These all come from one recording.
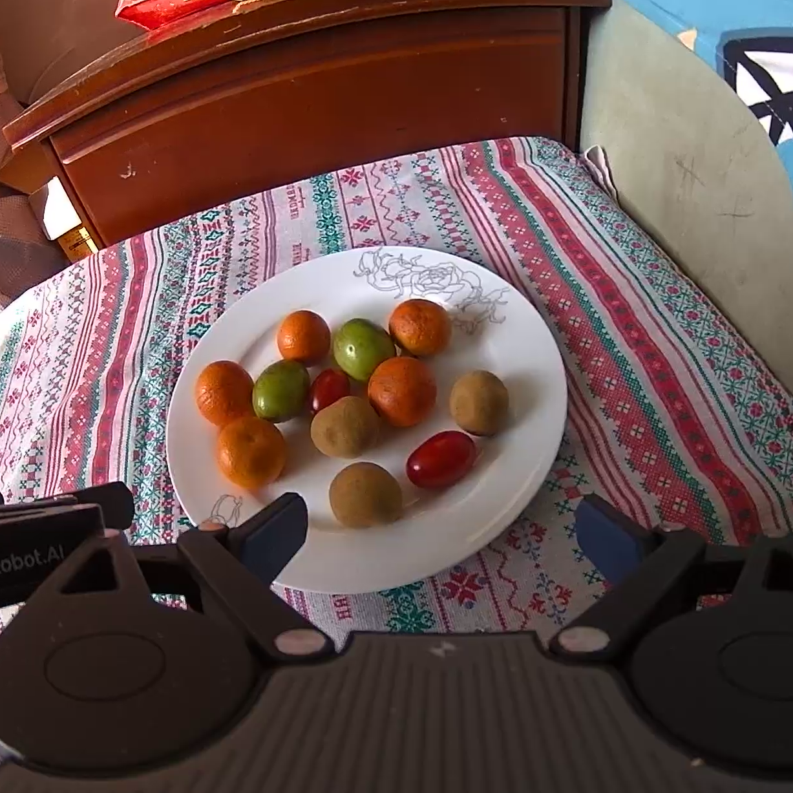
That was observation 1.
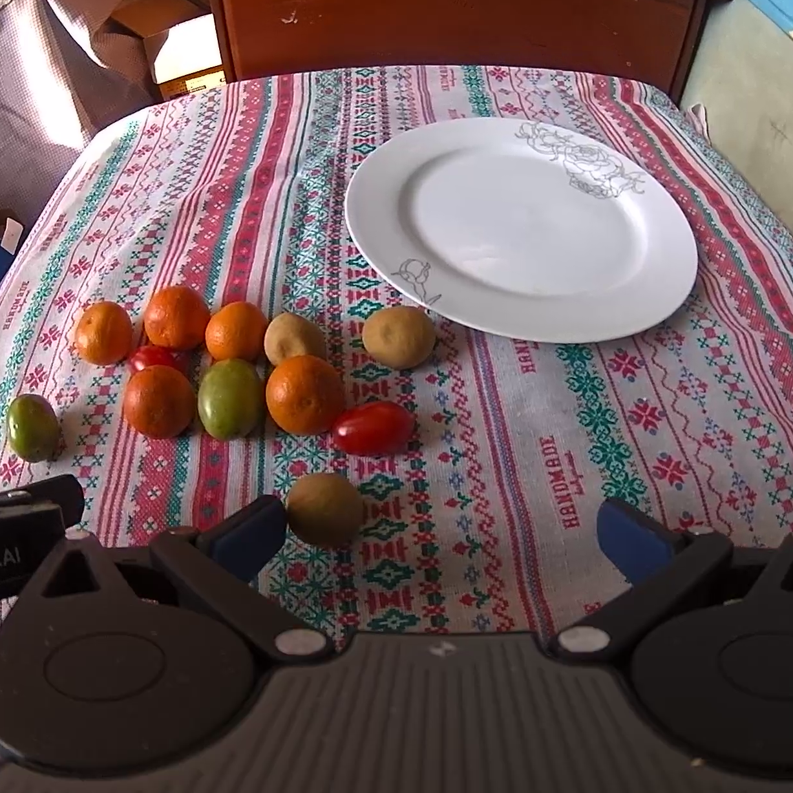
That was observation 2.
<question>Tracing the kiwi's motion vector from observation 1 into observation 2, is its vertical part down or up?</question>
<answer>up</answer>
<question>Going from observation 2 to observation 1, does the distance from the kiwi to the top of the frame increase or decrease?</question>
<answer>increase</answer>
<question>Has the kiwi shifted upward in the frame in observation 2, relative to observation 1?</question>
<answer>yes</answer>
